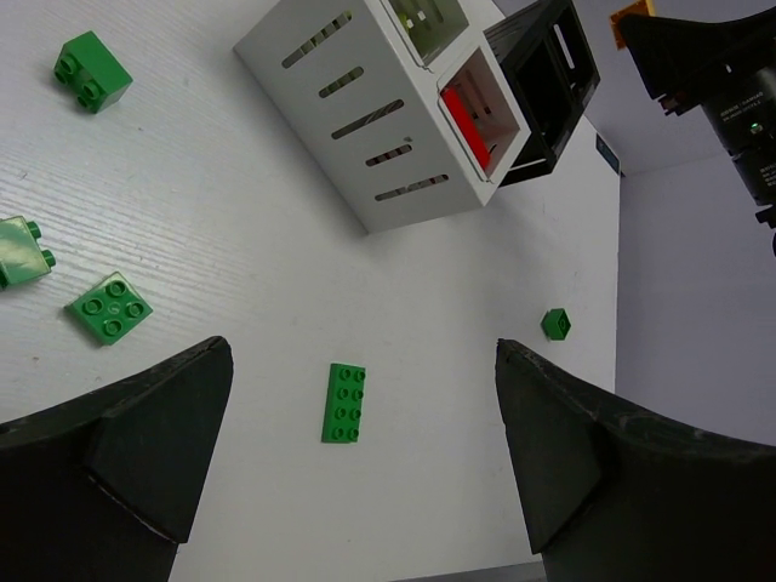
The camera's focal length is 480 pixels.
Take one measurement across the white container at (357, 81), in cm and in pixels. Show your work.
Physical size ≈ 15.9 cm
Edge pixels: (313, 153), (479, 31)
Size in the image = sqrt((479 - 313)^2 + (153 - 31)^2) = 206 px
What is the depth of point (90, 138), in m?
0.291
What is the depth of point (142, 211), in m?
0.308
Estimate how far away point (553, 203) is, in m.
0.706
